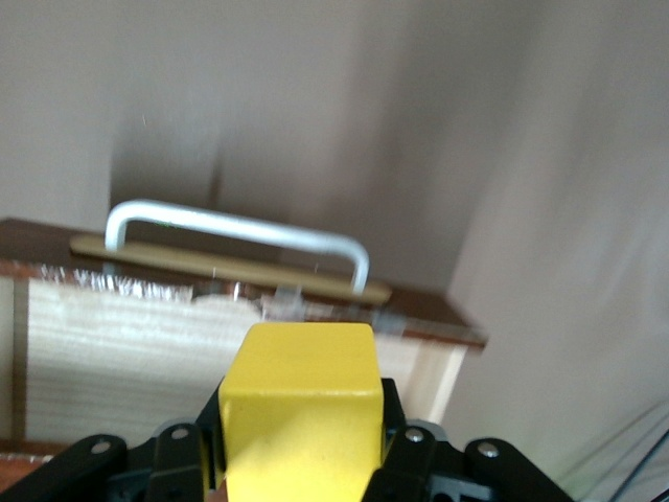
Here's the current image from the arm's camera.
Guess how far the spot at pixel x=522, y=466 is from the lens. 10.0 cm.
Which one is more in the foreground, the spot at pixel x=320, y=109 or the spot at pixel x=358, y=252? The spot at pixel x=358, y=252.
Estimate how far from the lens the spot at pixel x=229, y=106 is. 37.0 cm.
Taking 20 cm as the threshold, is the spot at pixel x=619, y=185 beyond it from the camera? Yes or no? Yes.
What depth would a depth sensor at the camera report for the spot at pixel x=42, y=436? 35.4 cm.
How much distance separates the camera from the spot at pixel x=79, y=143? 37.0 cm.
